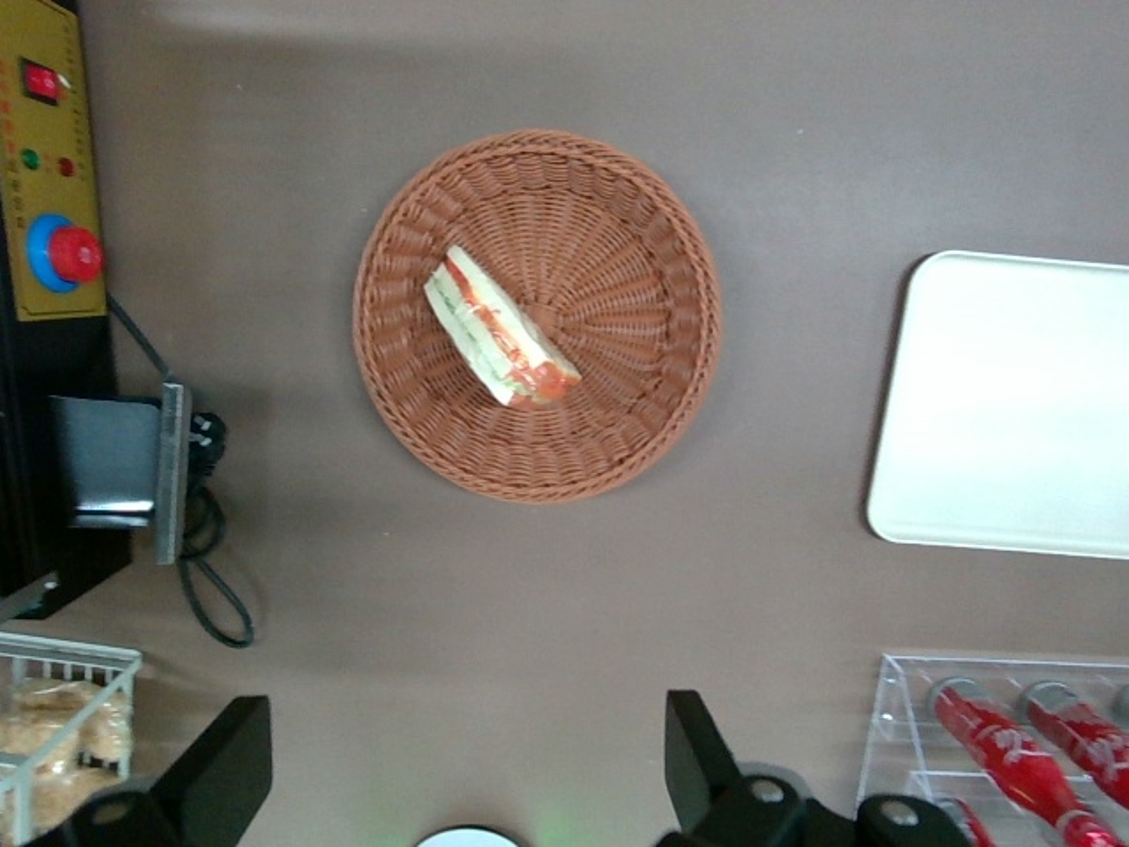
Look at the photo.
Two boxes are each made to snugly fit one item, the sandwich or the basket at column 627, row 237. Which box is made for the basket at column 627, row 237, the smaller box or the bigger box?
=> the bigger box
With a single light equally far from each, which of the sandwich or the basket at column 627, row 237 would shade a bigger patch of the surface behind it?
=> the basket
